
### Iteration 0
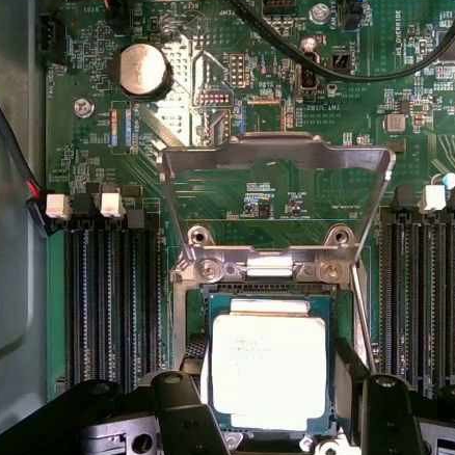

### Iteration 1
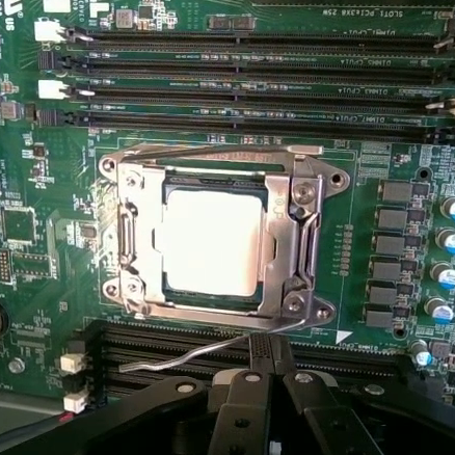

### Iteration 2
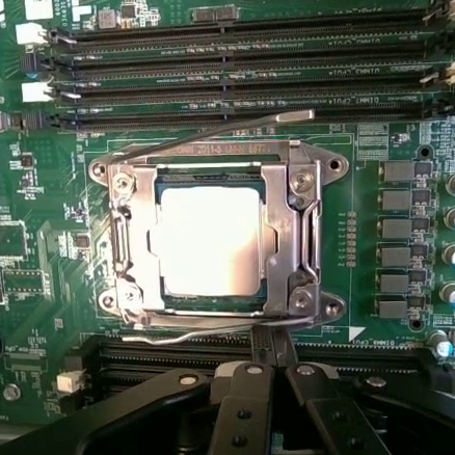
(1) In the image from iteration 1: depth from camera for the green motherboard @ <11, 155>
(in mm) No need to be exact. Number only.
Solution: 178
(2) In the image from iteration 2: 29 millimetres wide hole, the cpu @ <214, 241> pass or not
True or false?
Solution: false
